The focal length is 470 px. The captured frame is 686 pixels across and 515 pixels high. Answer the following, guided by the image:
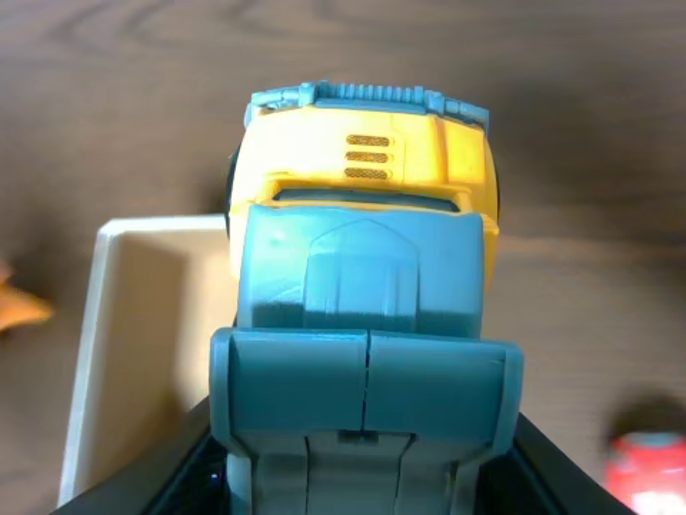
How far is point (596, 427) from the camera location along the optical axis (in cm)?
31.0

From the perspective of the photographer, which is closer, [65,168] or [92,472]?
[92,472]

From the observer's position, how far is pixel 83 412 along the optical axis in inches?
11.27

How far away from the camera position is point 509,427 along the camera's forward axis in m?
0.07

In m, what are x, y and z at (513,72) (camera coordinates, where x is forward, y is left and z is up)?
(0.376, -0.140, 0.152)

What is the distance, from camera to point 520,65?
0.38 meters

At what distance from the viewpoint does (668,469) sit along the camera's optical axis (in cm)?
25.4

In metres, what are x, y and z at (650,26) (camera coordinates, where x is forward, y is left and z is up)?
(0.358, -0.244, 0.183)

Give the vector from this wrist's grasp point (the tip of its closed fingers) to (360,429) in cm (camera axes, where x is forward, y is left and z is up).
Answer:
(-2.4, -0.1, 0.8)

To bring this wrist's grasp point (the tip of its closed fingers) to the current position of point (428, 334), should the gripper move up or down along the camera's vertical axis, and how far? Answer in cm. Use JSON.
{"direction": "up", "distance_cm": 2.2}

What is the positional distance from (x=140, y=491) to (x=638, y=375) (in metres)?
0.34

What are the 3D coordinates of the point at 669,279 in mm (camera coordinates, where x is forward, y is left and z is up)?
(319, -230, -16)

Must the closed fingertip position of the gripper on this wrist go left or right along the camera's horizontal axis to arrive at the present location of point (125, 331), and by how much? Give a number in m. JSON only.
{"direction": "left", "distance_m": 0.149}

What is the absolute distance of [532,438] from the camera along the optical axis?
7.3 centimetres

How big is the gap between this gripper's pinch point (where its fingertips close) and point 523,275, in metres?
0.28

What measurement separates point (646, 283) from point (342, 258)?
327 millimetres

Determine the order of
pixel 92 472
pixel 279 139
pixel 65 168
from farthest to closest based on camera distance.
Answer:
pixel 65 168
pixel 92 472
pixel 279 139

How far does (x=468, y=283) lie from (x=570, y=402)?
11.57 inches

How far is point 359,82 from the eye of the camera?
405 mm

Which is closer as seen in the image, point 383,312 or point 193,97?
point 383,312

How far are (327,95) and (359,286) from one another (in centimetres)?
3.9

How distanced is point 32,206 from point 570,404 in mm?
508

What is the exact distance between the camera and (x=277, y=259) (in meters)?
0.08

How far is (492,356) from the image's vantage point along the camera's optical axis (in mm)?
68

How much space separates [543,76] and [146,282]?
1.139 ft

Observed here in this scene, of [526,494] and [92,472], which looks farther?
[92,472]

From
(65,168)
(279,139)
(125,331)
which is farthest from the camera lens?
(65,168)
